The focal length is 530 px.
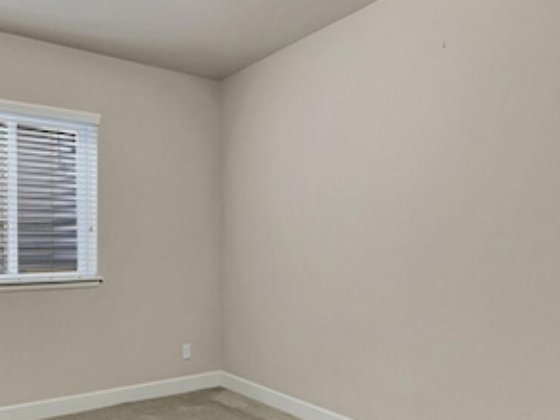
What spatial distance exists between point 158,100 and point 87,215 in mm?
1080

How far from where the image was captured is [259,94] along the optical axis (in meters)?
4.15

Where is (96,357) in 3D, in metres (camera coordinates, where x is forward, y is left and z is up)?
(3.70, 1.35, -1.09)

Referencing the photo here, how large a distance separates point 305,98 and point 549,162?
1.70 m

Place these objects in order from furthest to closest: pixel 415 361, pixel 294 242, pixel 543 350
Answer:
pixel 294 242, pixel 415 361, pixel 543 350

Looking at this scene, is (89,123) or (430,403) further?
(89,123)

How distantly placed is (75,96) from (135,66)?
22.4 inches

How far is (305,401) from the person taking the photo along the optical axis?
11.7ft

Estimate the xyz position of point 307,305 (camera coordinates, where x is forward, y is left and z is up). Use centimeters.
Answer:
(363, -17, -67)

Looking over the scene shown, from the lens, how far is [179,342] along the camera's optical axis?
4.16 meters

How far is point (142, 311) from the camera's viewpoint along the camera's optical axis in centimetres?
397

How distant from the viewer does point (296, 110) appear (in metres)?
3.81

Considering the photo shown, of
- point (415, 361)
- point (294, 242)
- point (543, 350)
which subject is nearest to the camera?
point (543, 350)

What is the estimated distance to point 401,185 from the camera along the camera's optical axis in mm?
3075

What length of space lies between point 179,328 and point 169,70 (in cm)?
207

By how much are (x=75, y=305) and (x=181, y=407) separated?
107cm

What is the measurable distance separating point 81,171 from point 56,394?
5.22 ft

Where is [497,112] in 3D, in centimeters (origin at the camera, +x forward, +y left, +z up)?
(266, -100, 44)

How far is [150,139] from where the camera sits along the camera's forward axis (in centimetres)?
410

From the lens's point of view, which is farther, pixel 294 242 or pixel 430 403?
pixel 294 242

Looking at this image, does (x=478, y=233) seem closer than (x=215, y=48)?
Yes

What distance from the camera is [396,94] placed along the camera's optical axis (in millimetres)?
3134

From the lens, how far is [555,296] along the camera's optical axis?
2.42 m
